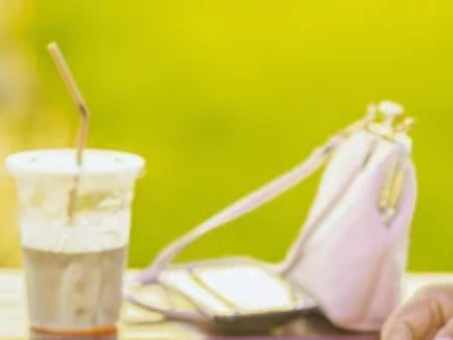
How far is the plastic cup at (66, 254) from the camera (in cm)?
340.2
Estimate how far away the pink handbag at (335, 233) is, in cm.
350.8
